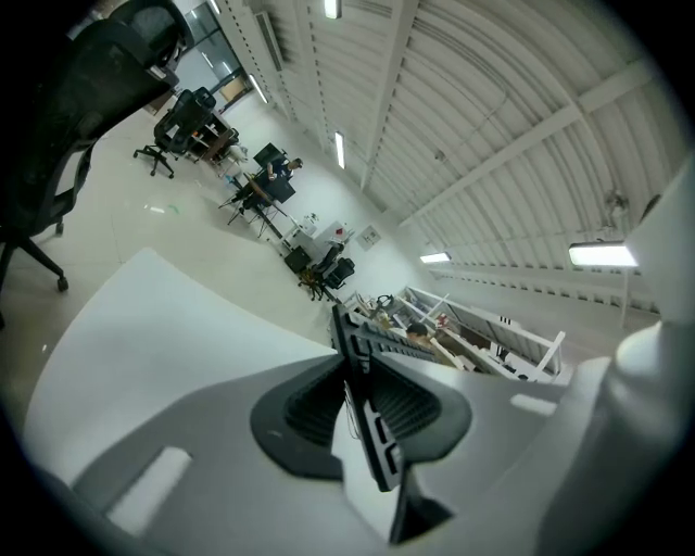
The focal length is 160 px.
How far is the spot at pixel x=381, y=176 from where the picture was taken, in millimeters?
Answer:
3301 millimeters
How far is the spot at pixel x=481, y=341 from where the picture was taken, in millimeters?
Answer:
2029 millimeters
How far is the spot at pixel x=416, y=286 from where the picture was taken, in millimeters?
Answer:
4477 millimeters
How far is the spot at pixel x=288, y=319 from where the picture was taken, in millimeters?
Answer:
1889 millimeters
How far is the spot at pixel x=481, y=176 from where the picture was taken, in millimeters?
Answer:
1325 millimeters
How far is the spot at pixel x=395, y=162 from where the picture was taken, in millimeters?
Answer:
2560 millimeters
